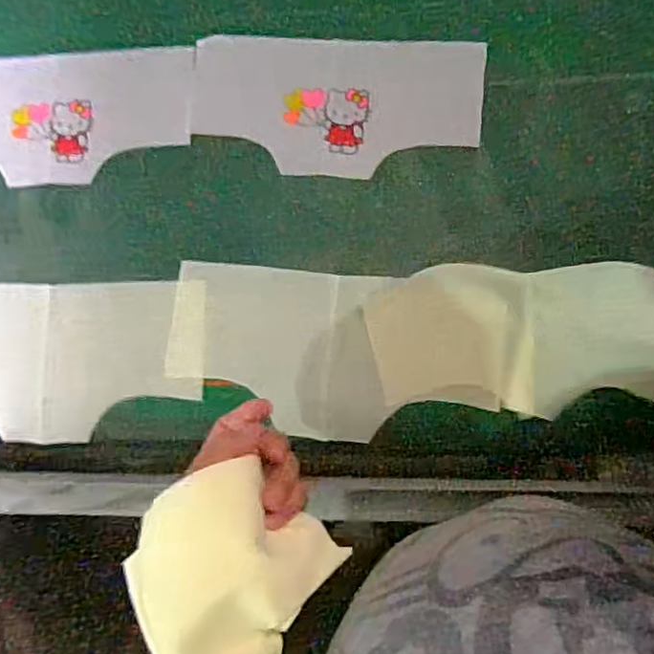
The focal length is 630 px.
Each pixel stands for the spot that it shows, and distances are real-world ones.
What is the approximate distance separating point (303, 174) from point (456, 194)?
0.15 m

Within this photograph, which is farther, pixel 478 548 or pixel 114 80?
pixel 114 80

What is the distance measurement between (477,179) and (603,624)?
1.271 feet

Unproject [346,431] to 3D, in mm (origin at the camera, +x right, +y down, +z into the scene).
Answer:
(20, 95, 572)

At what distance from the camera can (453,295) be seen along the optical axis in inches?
21.66

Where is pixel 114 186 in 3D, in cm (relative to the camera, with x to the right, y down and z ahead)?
(-20.9, -14.0, 66.5)

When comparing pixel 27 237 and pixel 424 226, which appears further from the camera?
pixel 27 237

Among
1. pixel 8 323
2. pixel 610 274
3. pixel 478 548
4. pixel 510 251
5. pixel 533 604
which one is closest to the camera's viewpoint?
pixel 533 604

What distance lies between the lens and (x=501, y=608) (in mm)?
334

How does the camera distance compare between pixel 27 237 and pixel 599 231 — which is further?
pixel 27 237

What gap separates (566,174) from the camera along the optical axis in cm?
51.9

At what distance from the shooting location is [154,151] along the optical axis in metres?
0.65

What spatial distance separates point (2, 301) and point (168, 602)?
358 millimetres

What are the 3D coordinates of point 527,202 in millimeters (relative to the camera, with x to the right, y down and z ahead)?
(176, -109, 540)

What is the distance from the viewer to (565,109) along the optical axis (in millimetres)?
519

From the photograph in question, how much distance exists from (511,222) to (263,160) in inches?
9.64

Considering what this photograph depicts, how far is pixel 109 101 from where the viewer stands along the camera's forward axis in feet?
2.18

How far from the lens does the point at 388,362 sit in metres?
0.57

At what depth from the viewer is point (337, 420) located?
1.882 feet

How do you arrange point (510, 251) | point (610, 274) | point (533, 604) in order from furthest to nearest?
point (510, 251), point (610, 274), point (533, 604)

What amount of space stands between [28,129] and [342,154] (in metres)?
0.33

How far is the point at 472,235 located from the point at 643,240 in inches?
5.85

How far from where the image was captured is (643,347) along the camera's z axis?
1.510ft
